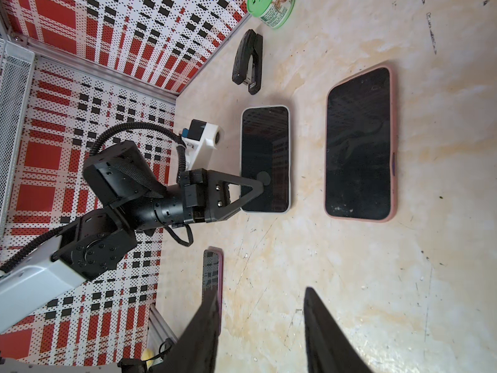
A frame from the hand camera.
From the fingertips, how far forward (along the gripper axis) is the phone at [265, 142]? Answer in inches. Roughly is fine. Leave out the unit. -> 10
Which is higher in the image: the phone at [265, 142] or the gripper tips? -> the phone at [265, 142]
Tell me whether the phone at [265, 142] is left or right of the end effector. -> right
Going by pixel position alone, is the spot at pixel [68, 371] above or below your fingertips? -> below
